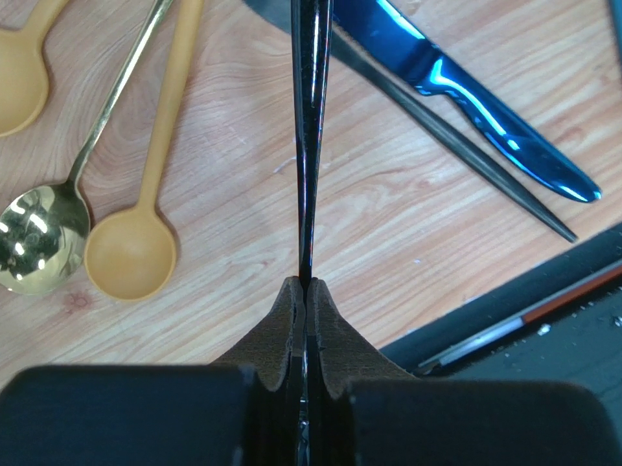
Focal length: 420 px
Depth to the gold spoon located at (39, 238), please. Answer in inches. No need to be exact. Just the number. 7
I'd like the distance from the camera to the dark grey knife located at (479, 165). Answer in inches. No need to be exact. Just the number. 8
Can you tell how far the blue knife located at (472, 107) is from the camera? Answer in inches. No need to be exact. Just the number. 7
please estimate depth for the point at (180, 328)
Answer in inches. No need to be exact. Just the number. 9
